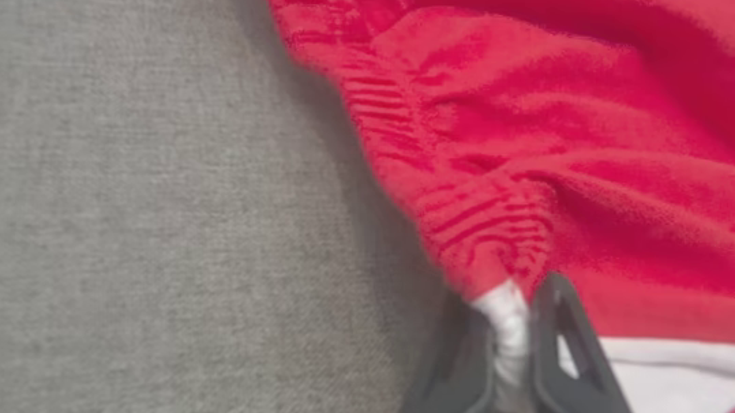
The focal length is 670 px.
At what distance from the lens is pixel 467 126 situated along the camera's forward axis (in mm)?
151

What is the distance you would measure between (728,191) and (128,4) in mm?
149

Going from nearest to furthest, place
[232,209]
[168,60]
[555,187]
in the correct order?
1. [555,187]
2. [232,209]
3. [168,60]

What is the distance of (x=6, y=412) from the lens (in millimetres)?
115

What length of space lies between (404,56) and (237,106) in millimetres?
39

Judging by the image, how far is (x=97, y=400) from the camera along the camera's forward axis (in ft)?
0.386

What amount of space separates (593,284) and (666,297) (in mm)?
15

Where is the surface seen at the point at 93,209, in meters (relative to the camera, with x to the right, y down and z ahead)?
(-0.050, 0.001, 0.139)

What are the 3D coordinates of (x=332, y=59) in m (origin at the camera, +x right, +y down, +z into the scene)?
(-0.007, -0.034, 0.161)

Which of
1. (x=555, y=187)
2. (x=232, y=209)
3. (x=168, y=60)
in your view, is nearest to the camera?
(x=555, y=187)

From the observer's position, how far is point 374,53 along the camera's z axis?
0.542ft

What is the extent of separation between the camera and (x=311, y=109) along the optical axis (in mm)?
166

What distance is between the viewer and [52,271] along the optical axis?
0.130 metres

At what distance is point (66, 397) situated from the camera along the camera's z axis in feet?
0.384

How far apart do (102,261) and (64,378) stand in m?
0.023

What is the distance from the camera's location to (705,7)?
0.162 meters

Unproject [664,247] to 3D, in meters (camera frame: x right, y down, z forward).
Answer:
(0.059, 0.008, 0.125)

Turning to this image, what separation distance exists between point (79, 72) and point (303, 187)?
2.12 inches

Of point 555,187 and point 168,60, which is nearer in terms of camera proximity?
point 555,187

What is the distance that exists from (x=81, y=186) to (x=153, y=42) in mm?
45

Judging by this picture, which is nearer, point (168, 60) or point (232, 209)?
point (232, 209)

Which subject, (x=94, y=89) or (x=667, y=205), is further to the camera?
(x=94, y=89)

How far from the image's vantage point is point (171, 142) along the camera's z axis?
0.153m
